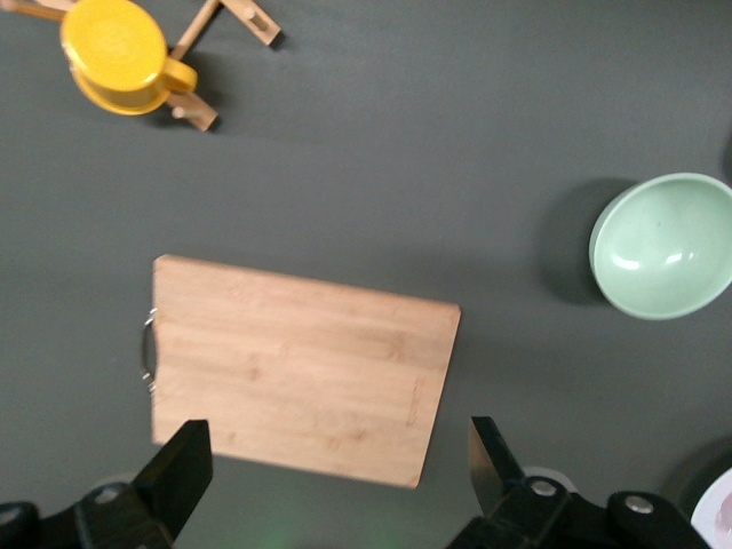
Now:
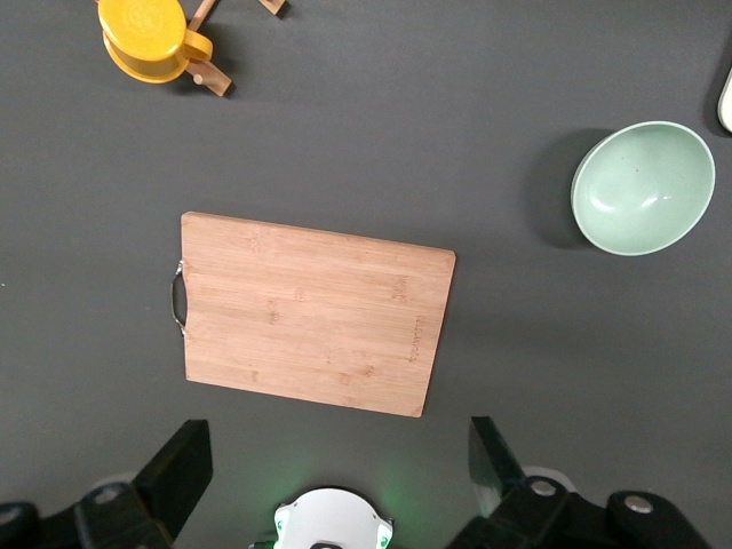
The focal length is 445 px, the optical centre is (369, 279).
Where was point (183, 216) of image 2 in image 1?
[157, 261]
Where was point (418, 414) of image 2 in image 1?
[414, 483]
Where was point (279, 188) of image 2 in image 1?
[266, 232]
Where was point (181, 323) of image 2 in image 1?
[150, 377]
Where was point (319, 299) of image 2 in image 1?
[307, 355]
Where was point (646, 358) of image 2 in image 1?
[666, 425]
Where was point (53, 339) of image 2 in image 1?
[1, 392]
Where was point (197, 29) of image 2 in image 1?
[180, 57]
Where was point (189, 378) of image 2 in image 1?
[156, 439]
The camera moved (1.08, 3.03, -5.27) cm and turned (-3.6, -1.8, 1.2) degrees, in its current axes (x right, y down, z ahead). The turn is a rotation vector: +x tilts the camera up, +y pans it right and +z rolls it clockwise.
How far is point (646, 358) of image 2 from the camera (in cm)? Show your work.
Same point in image 1: (666, 425)
Lens distortion: small
Corrected for the turn = (666, 425) rotated by (3.6, 1.8, -1.2) degrees = (684, 391)
Parallax in x = 684 - 646 = 38 px
Pixels from centre = 684 - 369 = 315 px
Depth = (focal length * move right - pixels from centre * move ahead) / parallax = (445 * 1.08 - 315 * (-5.27)) / 38 = (480.6 - (-1660.05)) / 38 = 2140.65 / 38 = 56.3 cm
